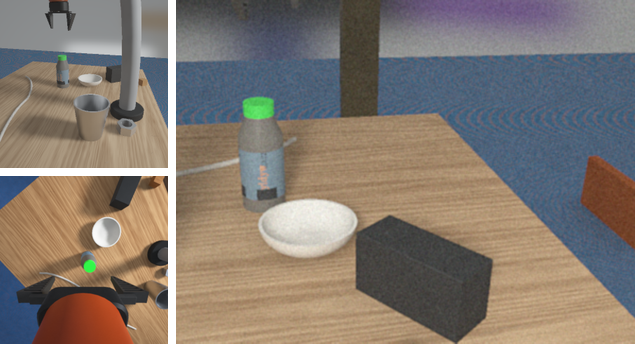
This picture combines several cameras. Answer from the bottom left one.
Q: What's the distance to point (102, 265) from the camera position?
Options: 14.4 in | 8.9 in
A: 14.4 in
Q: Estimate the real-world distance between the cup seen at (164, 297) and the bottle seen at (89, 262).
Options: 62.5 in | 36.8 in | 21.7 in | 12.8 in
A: 12.8 in
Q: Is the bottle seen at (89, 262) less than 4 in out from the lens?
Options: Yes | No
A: No
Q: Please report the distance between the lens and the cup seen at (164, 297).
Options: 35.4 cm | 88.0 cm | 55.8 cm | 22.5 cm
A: 35.4 cm
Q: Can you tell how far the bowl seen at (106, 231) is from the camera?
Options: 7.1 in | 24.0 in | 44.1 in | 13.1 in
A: 13.1 in
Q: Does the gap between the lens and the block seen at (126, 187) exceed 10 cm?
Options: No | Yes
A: Yes
